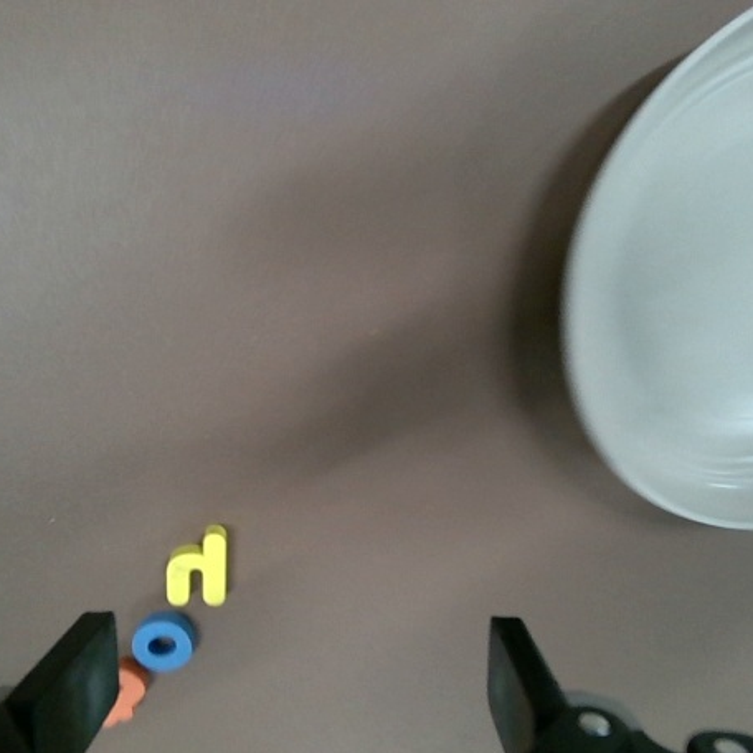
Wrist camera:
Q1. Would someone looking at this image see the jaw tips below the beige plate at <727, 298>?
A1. Yes.

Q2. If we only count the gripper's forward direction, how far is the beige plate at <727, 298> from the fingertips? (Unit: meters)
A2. 0.092 m in the pointing direction.

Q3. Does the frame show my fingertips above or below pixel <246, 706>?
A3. In the frame, the fingertips are above pixel <246, 706>.

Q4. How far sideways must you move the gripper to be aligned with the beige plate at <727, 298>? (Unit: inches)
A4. About 6.2 in to the right, I think.

